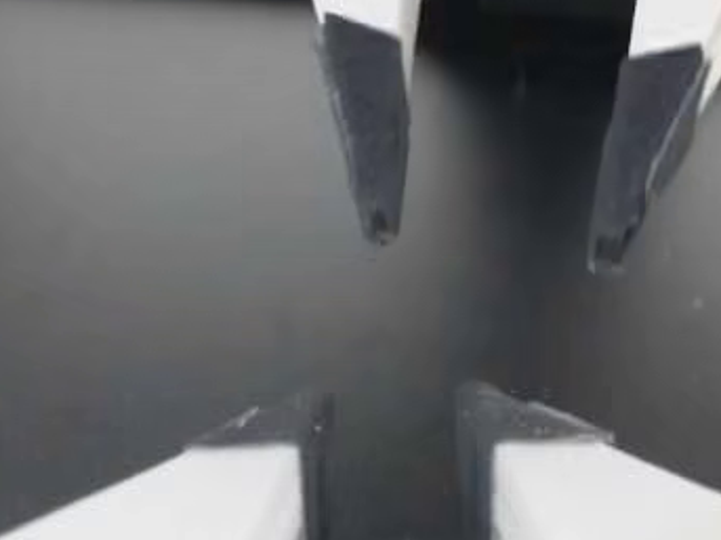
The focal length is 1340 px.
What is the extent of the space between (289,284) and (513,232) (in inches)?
3.33

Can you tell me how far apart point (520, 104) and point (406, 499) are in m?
0.219

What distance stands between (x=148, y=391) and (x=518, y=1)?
0.893 feet

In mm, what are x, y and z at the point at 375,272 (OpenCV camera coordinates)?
(5, 1, 463)

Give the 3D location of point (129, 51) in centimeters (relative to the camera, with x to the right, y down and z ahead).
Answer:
(-9.8, -9.2, 58.0)

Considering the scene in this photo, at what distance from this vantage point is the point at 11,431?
404mm

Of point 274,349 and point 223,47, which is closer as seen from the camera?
point 274,349

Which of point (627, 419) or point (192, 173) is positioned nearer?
point (627, 419)

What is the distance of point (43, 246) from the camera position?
474 millimetres

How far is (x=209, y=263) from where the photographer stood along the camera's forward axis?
0.466 metres

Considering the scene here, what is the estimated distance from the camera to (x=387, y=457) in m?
0.394

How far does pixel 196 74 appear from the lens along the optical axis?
1.850 feet

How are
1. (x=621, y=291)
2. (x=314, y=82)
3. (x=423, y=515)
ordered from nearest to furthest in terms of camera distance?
(x=423, y=515), (x=621, y=291), (x=314, y=82)

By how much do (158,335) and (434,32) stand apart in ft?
0.730

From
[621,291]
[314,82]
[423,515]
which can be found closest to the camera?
[423,515]

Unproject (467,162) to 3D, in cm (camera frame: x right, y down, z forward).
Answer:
(4.1, -4.1, 51.5)

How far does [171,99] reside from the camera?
55.0 centimetres

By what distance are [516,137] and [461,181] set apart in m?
0.039

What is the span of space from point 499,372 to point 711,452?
0.070 metres

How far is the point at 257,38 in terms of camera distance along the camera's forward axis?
1.926ft

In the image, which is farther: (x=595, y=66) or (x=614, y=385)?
(x=595, y=66)

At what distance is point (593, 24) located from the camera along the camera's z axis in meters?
0.598

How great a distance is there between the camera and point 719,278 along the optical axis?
0.460 m
